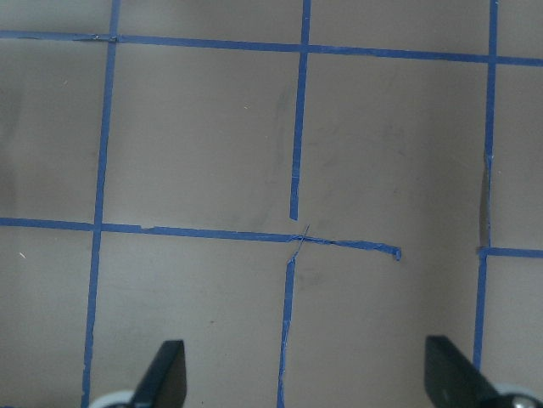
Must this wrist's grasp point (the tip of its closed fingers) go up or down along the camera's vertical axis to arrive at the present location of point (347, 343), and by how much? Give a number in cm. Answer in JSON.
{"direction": "down", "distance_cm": 11.1}

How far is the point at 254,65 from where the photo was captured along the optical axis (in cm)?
49.3

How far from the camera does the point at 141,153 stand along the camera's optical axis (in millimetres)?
492

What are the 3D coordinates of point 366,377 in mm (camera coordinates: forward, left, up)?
(482, -114, -211)

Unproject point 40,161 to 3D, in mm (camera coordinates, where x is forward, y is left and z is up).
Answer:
(494, 292, 56)

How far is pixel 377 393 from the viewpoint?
1.579ft

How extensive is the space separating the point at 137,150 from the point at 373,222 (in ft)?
1.010

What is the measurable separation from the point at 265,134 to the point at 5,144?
0.328 m

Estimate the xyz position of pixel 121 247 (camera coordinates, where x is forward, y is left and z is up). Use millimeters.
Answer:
(490, 187, -52)

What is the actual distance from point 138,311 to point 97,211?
135mm

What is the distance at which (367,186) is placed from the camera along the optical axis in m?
0.488

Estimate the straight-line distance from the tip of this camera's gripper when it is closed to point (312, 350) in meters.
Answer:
0.347

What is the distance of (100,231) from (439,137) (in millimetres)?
436

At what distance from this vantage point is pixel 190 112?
19.41 inches

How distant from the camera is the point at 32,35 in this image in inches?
19.58

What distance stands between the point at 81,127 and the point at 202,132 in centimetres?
15.2

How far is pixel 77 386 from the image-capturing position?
0.486 meters

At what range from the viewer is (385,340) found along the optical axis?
48.3 centimetres

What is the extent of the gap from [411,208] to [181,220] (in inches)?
11.22

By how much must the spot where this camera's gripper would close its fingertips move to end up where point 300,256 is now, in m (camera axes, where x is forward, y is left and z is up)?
(0.327, -0.023, -0.005)

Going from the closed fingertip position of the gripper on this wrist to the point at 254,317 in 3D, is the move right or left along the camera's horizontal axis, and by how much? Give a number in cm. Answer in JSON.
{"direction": "left", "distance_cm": 3.4}

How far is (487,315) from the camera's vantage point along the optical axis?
18.99 inches
